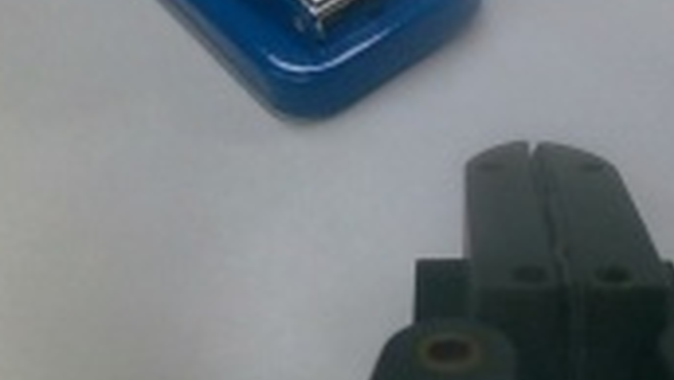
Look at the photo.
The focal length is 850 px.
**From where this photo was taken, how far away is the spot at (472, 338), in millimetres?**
70 millimetres.

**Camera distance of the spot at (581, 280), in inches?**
3.0 inches.

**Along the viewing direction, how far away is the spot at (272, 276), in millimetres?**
147 millimetres.

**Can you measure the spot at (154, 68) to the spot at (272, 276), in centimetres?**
5.5 centimetres.

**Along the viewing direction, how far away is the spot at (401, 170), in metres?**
0.156 metres.

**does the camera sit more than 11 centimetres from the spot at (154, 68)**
Yes.

